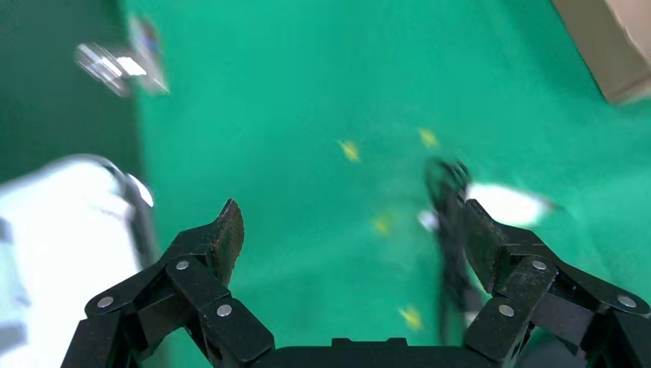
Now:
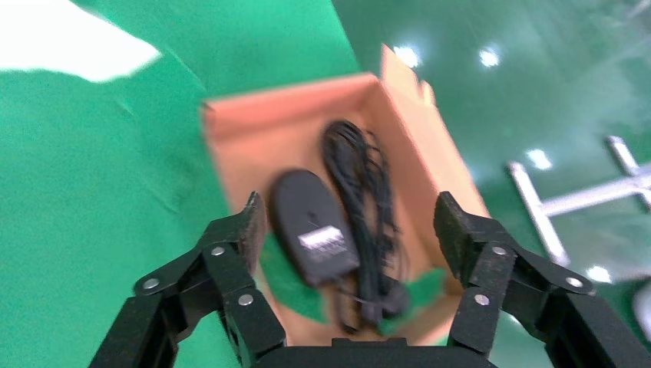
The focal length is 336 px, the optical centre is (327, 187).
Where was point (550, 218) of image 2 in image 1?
out of view
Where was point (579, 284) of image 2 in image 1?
on the gripper
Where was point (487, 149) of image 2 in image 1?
out of view
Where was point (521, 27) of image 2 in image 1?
out of view
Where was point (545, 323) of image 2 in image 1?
on the gripper
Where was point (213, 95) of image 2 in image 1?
out of view
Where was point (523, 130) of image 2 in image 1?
out of view
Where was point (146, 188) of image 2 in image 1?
out of view
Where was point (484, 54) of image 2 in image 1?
out of view
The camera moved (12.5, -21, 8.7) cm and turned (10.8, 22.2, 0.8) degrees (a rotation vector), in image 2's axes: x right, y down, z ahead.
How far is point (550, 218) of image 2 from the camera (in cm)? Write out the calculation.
Match in image 1: out of view, so can't triangulate
Depth ≈ 48.1 cm
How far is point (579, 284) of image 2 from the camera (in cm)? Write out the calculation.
Match in image 1: it moves with the camera, so can't triangulate
Depth ≈ 9.5 cm
